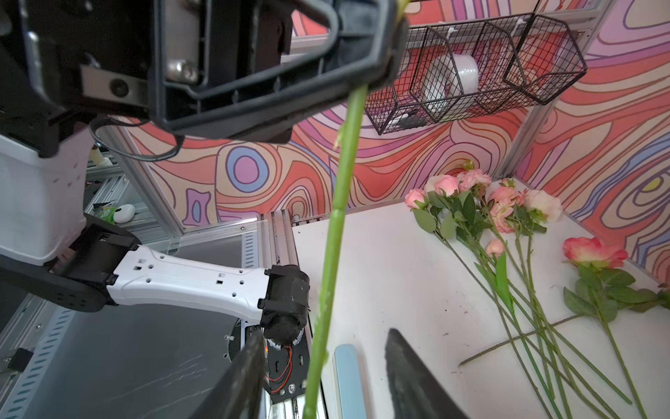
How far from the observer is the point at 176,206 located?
23.21 inches

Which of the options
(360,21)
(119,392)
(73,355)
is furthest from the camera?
(73,355)

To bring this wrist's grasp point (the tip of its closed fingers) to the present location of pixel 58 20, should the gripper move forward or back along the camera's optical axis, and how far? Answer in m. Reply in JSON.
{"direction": "back", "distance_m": 0.018}

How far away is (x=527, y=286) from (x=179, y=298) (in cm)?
63.0

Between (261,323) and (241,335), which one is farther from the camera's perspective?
(241,335)

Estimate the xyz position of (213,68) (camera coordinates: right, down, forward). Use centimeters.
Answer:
(-3.9, -4.8, 8.6)

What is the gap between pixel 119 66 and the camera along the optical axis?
0.295ft

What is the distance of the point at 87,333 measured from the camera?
45.2 cm

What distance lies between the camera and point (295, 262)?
21.59 inches

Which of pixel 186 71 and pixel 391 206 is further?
pixel 391 206

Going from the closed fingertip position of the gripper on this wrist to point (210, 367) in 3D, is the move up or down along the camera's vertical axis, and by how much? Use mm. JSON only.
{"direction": "down", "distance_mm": 205}

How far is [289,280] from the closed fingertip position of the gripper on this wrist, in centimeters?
26.7

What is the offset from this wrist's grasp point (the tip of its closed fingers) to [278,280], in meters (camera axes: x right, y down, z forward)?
(-0.063, 0.051, 0.259)

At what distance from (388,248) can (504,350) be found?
0.262 meters

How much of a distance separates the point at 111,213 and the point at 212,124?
822mm

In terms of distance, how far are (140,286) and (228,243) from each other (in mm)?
304

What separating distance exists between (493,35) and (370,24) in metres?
0.612

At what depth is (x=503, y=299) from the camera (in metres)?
0.452

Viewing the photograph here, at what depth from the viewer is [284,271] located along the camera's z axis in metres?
0.363

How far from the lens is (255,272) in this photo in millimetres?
353

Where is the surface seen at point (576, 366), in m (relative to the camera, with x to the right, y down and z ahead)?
(0.417, 0.239, 0.381)

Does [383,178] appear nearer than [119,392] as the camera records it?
No

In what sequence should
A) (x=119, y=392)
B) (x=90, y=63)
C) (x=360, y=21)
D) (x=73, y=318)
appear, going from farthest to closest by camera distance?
(x=73, y=318)
(x=119, y=392)
(x=90, y=63)
(x=360, y=21)

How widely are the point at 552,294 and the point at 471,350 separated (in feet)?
0.720

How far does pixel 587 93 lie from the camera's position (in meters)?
0.570

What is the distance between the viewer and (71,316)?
1.560ft

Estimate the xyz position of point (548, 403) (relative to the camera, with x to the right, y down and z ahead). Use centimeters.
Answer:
(34.3, 27.3, 35.2)
